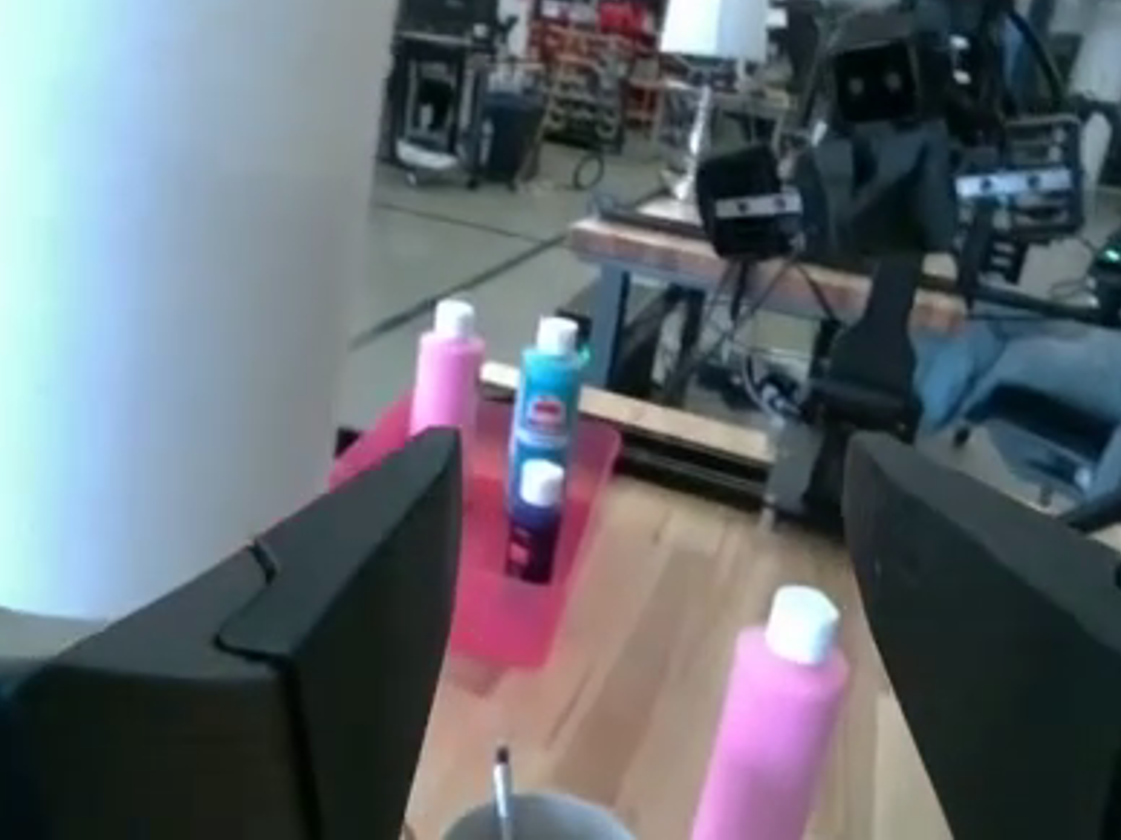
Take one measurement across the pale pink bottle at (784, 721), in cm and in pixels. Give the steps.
Real span ~ 4.7 cm
Opposite edges: (724, 707), (834, 733)
Span in pixels = sqrt((834 - 724)**2 + (733 - 707)**2) = 113 px
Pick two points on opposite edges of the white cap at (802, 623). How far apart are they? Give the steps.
Real span ~ 3.2 cm
Opposite edges: (793, 662), (811, 589)
Span in pixels = sqrt((811 - 793)**2 + (662 - 589)**2) = 75 px
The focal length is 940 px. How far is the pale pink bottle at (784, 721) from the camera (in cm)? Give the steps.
Distance = focal length * real span / span in pixels = 940 * 4.7 / 113 = 39.1 cm
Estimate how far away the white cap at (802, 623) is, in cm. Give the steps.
Distance = focal length * real span / span in pixels = 940 * 3.2 / 75 = 40.1 cm
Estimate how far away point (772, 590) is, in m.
0.712
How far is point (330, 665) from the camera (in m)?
0.066
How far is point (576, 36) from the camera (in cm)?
537.0
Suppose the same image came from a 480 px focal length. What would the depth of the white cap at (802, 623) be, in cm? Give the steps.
Distance = focal length * real span / span in pixels = 480 * 3.2 / 75 = 20.5 cm
